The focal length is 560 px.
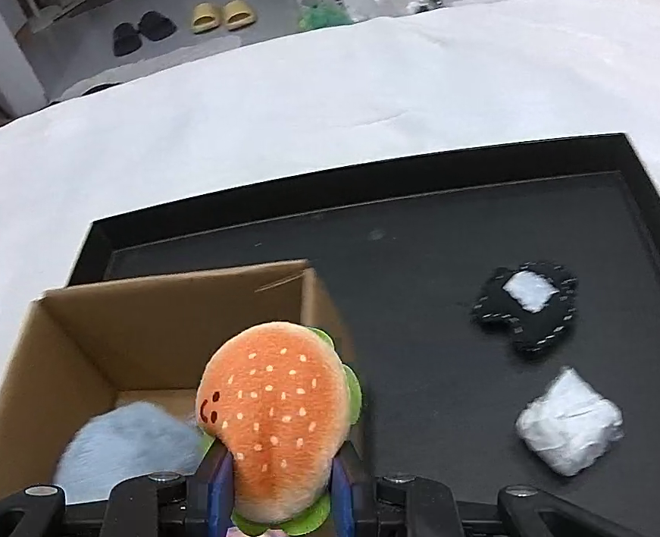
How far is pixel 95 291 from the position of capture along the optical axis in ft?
0.89

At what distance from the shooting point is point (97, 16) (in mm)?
2452

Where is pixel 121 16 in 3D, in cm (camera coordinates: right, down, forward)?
(-94.3, -119.7, 232.7)

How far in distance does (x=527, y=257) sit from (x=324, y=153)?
0.687ft

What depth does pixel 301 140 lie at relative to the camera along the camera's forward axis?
0.51 m

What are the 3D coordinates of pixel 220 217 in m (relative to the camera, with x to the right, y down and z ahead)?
(-0.084, -0.040, 0.427)

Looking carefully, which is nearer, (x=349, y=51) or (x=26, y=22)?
(x=349, y=51)

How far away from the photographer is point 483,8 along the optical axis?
615mm

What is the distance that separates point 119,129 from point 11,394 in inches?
17.27

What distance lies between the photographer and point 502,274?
33.3 cm

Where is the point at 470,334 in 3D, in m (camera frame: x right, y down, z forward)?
(0.084, 0.038, 0.328)

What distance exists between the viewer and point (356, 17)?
4.858 ft

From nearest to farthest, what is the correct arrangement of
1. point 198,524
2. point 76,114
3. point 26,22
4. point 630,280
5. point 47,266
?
point 198,524
point 630,280
point 47,266
point 76,114
point 26,22

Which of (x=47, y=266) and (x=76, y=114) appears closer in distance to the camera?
(x=47, y=266)

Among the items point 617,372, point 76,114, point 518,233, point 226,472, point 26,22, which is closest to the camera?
point 226,472

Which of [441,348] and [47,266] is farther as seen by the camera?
[47,266]

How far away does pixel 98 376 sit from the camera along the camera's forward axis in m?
0.32

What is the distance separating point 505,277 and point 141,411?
0.718 ft

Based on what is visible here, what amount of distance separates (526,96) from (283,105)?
238 millimetres

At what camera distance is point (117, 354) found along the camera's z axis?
0.31 m

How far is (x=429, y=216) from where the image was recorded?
15.52 inches

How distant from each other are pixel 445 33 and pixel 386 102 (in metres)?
0.15

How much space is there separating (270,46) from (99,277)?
15.08 inches
